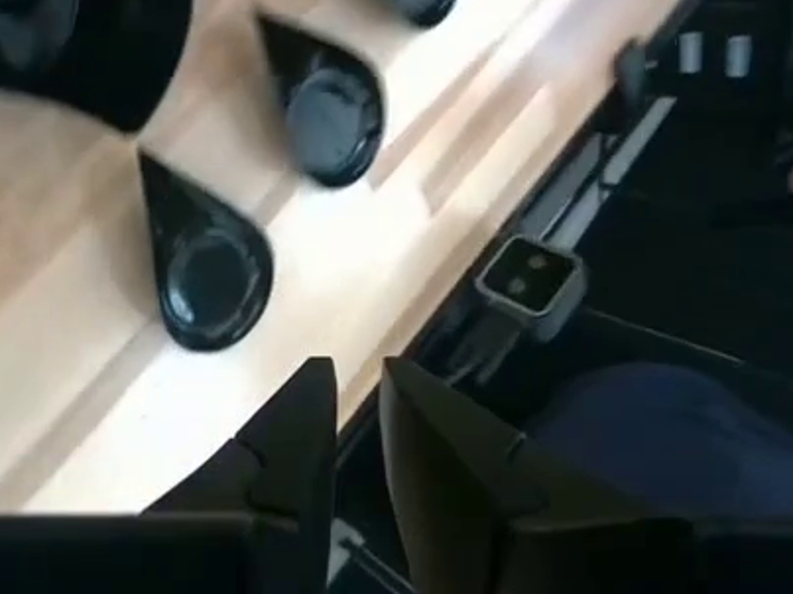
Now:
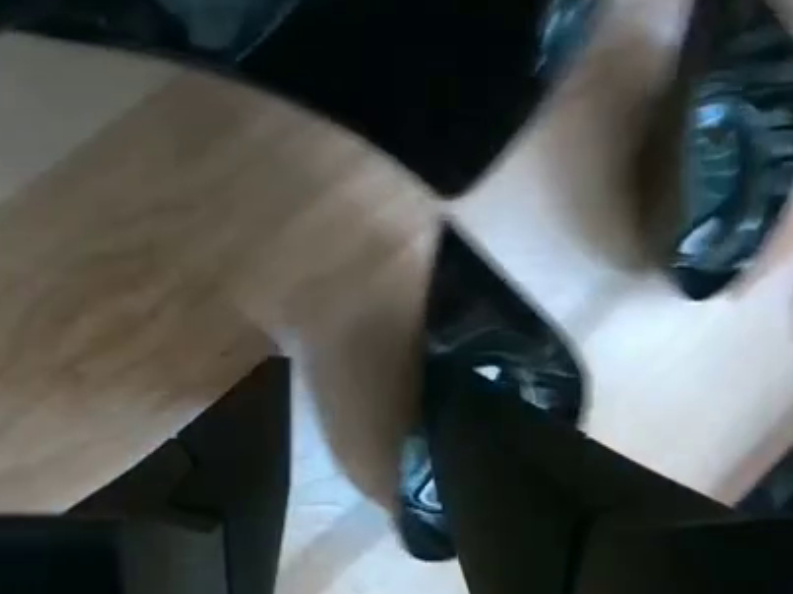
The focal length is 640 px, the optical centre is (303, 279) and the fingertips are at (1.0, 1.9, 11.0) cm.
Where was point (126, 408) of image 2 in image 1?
[2, 265]
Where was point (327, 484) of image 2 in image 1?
[124, 316]
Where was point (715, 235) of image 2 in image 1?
[335, 151]
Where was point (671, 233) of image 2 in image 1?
[297, 152]
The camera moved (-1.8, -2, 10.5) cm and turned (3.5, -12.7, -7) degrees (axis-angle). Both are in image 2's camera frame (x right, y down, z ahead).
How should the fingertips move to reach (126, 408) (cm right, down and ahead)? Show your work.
Same point in image 1: (2, 265)
Lens distortion: small
Without the rotation = (2, 265) rotated by (-3.5, 12.7, 7) degrees = (162, 278)
Parallax in y = 278 - 408 = -130 px
Pixels from centre = 278 - 279 = -1 px
Depth = (focal length * move down - pixels from centre * move ahead) / parallax = (640 * (-2) - (-1) * 10.5) / (-130) = (-1280 - (-10.5)) / (-130) = -1269.5 / (-130) = 9.8 cm
Right of the camera = (x - centre x) * depth / focal length = (126 - 303) * 9.8 / 640 = -2.7 cm
Down from the camera = (y - centre y) * depth / focal length = (408 - 279) * 9.8 / 640 = 2.0 cm
From the fingertips = (right, down, depth) - fingertips = (-2.7, 2.0, 9.8) - (1.0, 1.9, 11.0) = (-3.7, 0.1, -1.2) cm
Between the fingers? maybe
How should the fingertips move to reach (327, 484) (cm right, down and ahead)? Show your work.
Same point in image 1: (124, 316)
Lens distortion: small
Without the rotation = (124, 316) rotated by (-3.5, 12.7, 7) degrees = (264, 340)
Parallax in y = 340 - 484 = -144 px
Pixels from centre = 340 - 279 = 61 px
Depth = (focal length * move down - pixels from centre * move ahead) / parallax = (640 * (-2) - 61 * 10.5) / (-144) = (-1280 - 640.5) / (-144) = -1920.5 / (-144) = 13.3 cm
Right of the camera = (x - centre x) * depth / focal length = (327 - 303) * 13.3 / 640 = 0.5 cm
Down from the camera = (y - centre y) * depth / focal length = (484 - 279) * 13.3 / 640 = 4.3 cm
From the fingertips = (right, down, depth) - fingertips = (0.5, 4.3, 13.3) - (1.0, 1.9, 11.0) = (-0.5, 2.4, 2.3) cm
Between the fingers? no
